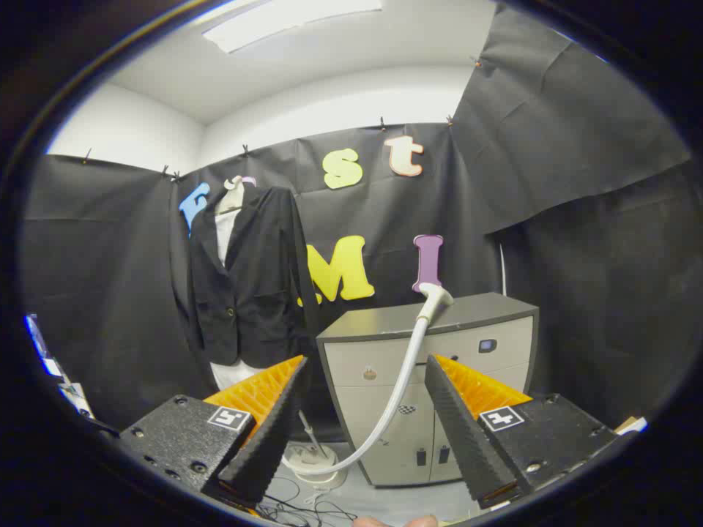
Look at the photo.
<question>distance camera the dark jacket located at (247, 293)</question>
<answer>About 0.635 m.</answer>
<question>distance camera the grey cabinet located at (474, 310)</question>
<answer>About 0.534 m.</answer>
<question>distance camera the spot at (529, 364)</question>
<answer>About 0.400 m.</answer>
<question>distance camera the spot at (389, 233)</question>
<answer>About 1.057 m.</answer>
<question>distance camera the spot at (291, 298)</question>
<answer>About 0.652 m.</answer>
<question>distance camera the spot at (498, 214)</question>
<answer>About 0.775 m.</answer>
